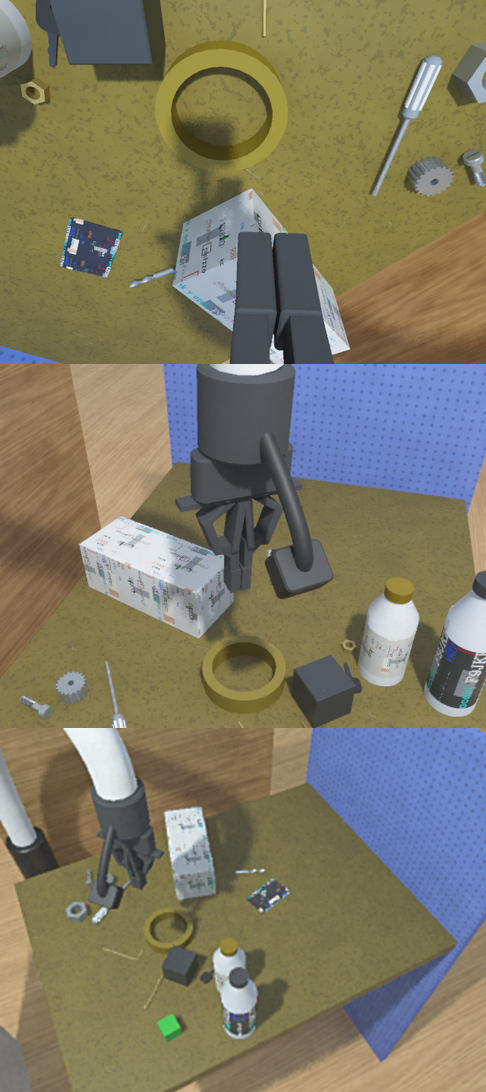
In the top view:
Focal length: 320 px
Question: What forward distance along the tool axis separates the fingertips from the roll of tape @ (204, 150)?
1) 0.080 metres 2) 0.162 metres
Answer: 2)

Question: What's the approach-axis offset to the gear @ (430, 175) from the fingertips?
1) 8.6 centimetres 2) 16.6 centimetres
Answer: 2)

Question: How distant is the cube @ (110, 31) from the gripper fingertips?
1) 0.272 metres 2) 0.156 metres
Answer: 2)

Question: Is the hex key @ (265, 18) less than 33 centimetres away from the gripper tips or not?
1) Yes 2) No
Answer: 1)

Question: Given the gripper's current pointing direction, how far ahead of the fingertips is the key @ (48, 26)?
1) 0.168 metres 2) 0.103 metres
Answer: 1)

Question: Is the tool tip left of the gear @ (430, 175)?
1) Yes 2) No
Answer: 1)

